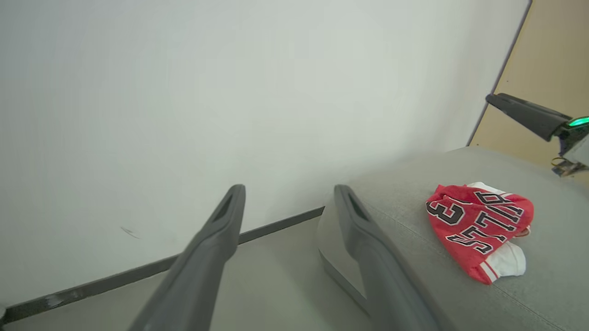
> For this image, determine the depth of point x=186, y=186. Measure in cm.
63.6 cm
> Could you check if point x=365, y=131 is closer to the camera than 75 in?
yes
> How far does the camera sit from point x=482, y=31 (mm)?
1168 mm
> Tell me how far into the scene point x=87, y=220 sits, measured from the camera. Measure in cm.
52.8 cm
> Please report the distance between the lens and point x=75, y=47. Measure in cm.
39.4 cm
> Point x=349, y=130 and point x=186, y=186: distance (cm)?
64.7 cm
